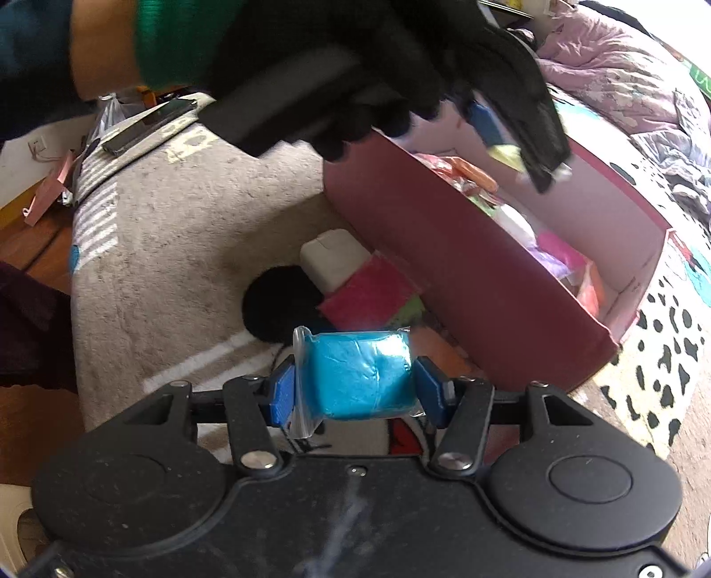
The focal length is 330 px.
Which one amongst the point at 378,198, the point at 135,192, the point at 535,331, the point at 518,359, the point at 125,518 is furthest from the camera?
the point at 135,192

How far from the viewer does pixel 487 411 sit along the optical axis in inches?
2.92

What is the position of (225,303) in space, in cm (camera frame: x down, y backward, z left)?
(1.2, -24.1, 10.2)

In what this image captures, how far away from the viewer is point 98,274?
24.9cm

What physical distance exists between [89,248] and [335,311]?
281 mm

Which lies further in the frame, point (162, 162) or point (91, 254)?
point (162, 162)

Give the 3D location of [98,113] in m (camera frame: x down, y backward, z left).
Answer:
(-0.627, -0.786, 0.930)

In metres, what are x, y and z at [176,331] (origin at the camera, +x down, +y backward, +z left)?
(0.033, -0.225, 0.139)

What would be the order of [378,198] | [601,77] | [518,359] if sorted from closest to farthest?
1. [518,359]
2. [378,198]
3. [601,77]

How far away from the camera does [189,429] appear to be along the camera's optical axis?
0.068 metres

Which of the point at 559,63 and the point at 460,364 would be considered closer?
the point at 460,364

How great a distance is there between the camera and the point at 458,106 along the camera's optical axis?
214 mm

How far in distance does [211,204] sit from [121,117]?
107.1cm

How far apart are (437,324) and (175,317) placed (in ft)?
0.663

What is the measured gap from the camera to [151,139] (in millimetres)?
382

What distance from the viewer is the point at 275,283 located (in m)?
0.255

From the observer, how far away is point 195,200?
0.306m

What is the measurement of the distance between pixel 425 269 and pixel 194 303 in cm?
17.9

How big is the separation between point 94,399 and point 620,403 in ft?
1.428

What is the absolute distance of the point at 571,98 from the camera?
2.345 feet

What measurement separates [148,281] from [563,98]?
103.7cm

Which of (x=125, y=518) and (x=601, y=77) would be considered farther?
(x=601, y=77)

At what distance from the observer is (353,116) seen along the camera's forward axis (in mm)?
133
